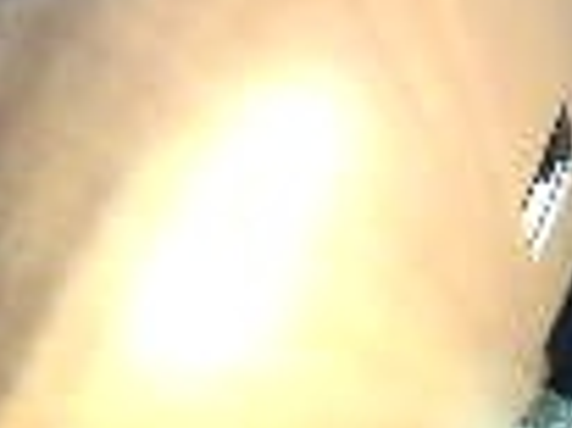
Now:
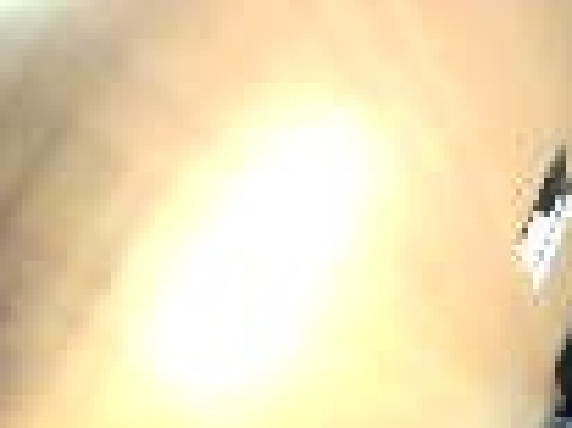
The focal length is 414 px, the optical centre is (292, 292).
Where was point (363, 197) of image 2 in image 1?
[344, 153]
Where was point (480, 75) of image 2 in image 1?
[483, 9]
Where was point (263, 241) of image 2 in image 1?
[202, 217]
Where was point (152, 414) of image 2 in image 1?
out of view
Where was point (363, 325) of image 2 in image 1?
[346, 319]
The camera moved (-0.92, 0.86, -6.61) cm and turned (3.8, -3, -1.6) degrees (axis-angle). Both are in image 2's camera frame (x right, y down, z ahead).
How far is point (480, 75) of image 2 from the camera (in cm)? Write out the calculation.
In image 1: (483, 9)
Lens distortion: too large to triangulate
Depth by eye ≈ 29.6 cm
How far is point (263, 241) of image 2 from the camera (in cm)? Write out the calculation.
In image 1: (202, 217)
Lens distortion: small
Without the rotation = (202, 217) rotated by (-3.8, 3, 1.6) degrees = (227, 244)
Shift in x = 227 - 263 = -36 px
Pixels from centre = 227 - 292 = -65 px
Depth = (focal length * move right - pixels from centre * move ahead) / shift = (414 * (-0.92) - (-65) * (-6.61)) / (-36) = (-380.88 - 429.65) / (-36) = -810.53 / (-36) = 22.5 cm
